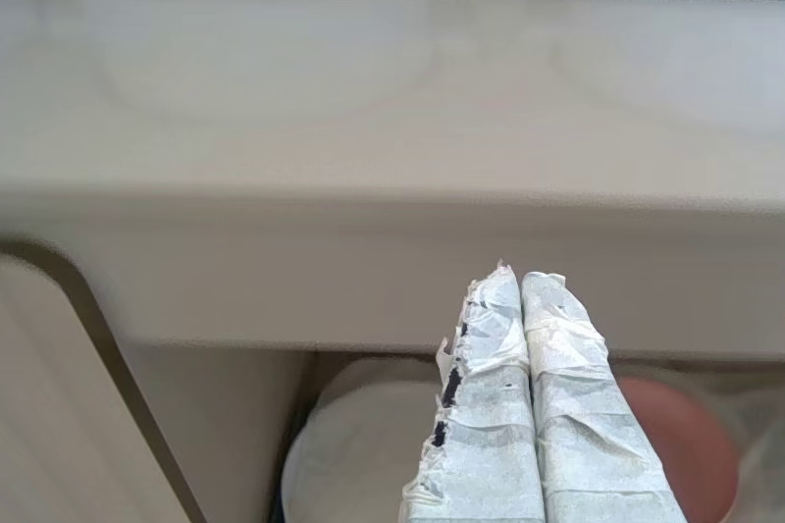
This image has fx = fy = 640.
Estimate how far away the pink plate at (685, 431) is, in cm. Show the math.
Actual size ≈ 16.3 cm
Edges: (660, 382), (728, 514)
Apparent size = √((728 − 660)² + (514 − 382)²) = 148 px
Distance from the camera = focal length × actual size ÷ apparent size = 640 × 16.3 ÷ 148 = 70.5 cm
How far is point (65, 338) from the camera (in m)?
0.325
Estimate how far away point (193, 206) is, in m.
0.266
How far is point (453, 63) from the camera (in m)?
0.358
